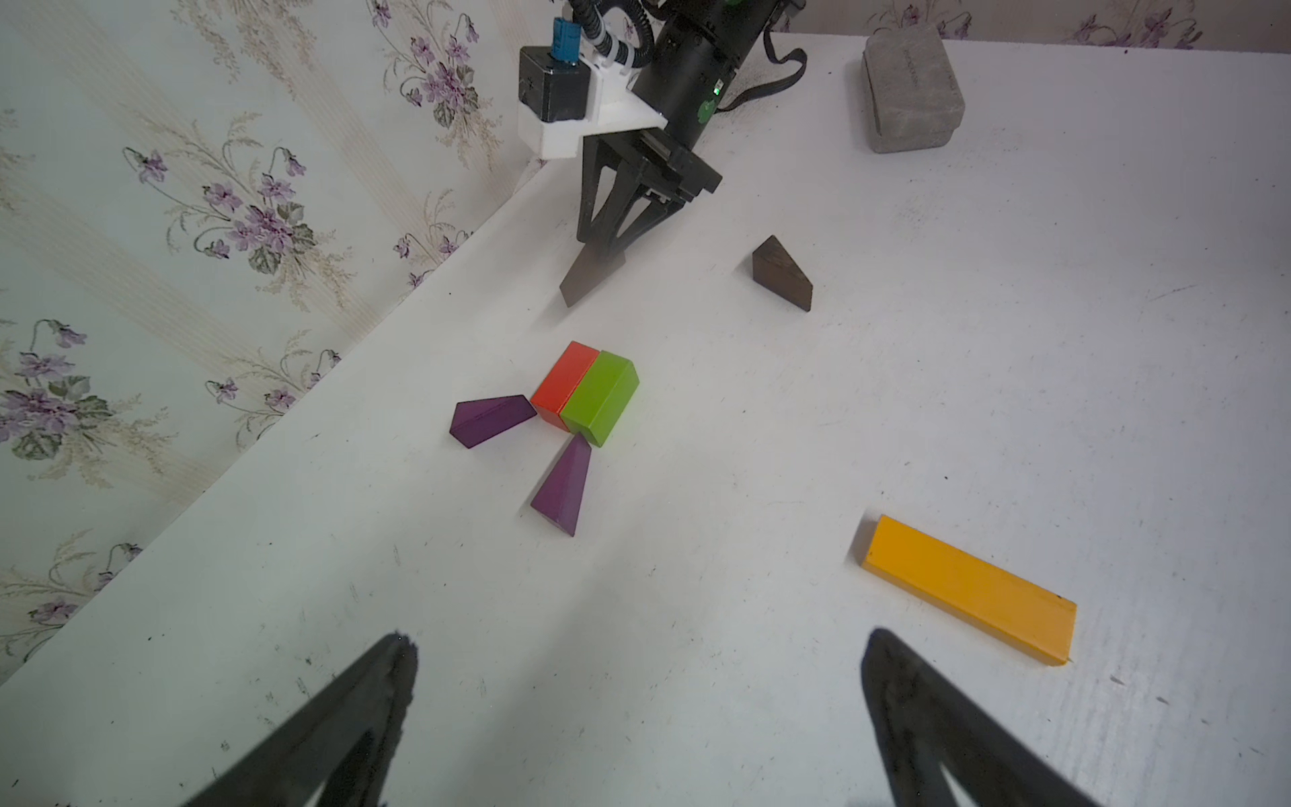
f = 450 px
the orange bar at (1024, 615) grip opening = 0.03 m
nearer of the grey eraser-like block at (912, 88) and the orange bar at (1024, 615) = The orange bar
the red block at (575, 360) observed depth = 0.36 m
